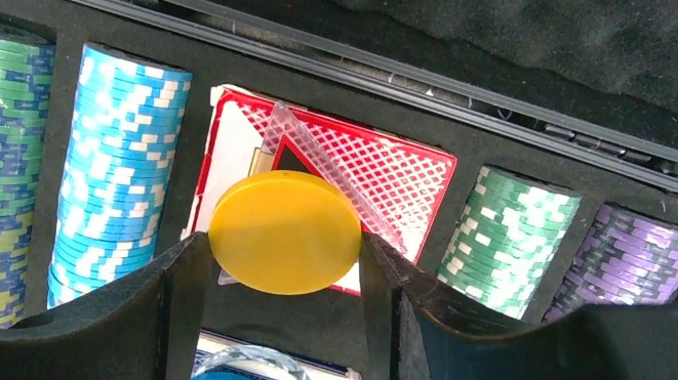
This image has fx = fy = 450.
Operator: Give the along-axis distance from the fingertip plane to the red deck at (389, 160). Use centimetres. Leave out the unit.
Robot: 2.9
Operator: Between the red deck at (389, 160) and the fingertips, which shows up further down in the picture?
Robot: the fingertips
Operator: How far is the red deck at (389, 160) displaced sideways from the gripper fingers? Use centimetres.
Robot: 3.8 to the right
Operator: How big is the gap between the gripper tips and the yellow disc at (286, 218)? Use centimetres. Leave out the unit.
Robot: 1.1
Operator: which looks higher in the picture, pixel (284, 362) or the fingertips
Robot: the fingertips
